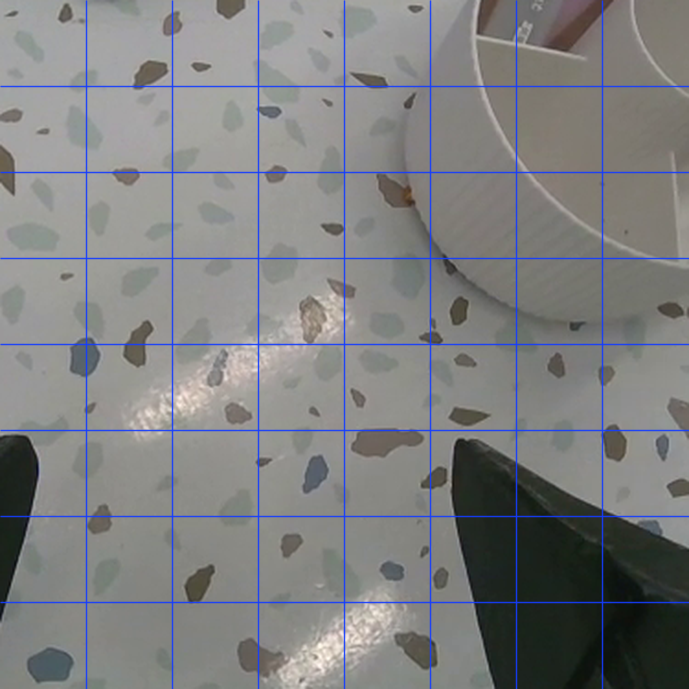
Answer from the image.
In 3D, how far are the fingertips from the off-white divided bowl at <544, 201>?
about 5.7 in
